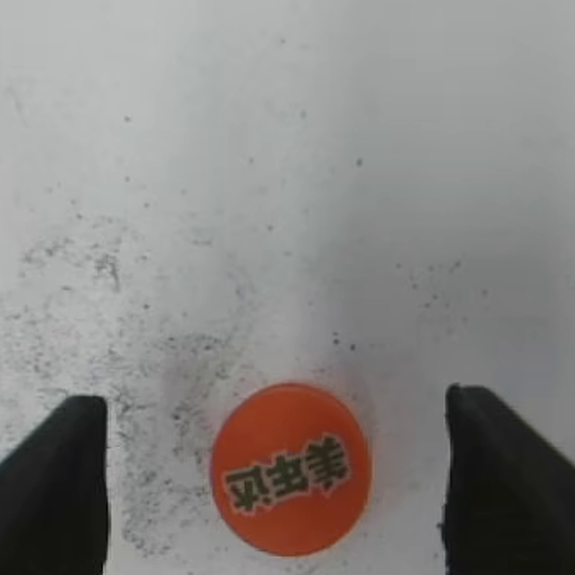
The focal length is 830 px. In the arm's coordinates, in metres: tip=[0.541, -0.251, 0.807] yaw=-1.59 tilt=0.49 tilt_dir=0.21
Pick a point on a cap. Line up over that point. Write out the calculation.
Cap: at (292, 469)
Where the gripper would land: (291, 438)
Gap right in the picture: about 0.000 m
Gap up in the picture: about -0.005 m
Picture right, in the arm's axes = (cos(yaw), sin(yaw)) = (cos(-1.59), sin(-1.59)) = (-0.019, -1.000)
Picture up, in the arm's axes = (-sin(yaw), cos(yaw)) = (1.000, -0.019)
Move = gap right * picture right + gap up * picture up = 0.000 * (-0.019, -1.000) + (-0.005) * (1.000, -0.019) = (-0.005, 0.000) m
Target = tip + move = (0.541, -0.251) + (-0.005, 0.000) = (0.536, -0.251) m
Distance to move = sqrt((-0.005)^2 + 0.000^2) = 0.005 m
Lined up before the move (within 0.02 m)? 0.005 < 0.02, so yes
